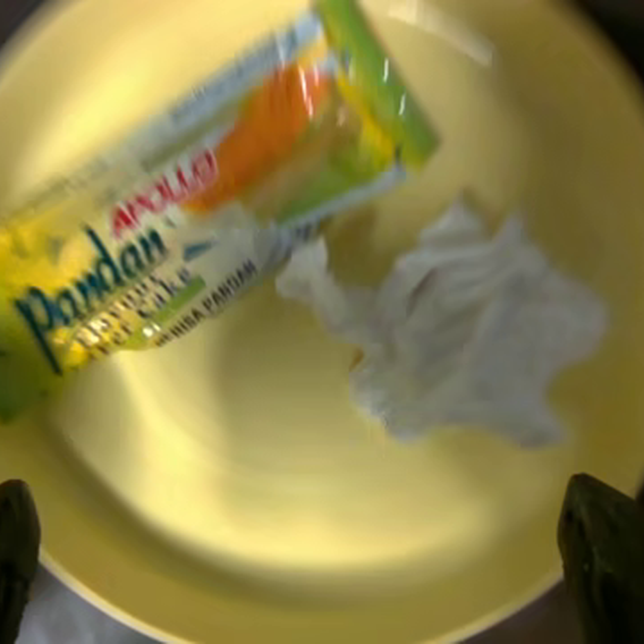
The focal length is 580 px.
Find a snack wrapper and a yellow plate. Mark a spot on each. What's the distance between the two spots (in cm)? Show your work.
Snack wrapper: pixel (95, 274), depth ≈ 14.4 cm
Yellow plate: pixel (249, 525), depth ≈ 15.3 cm
Gap across the image ≈ 7.6 cm
Depth gap = 15.3 − 14.4 = 0.9 cm
Straight-line distance = √(gap across the image² + depth gap²) = √(7.6² + 0.9²) = 7.7 cm
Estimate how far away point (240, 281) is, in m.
0.143
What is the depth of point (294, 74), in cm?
15.0
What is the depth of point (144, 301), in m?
0.144
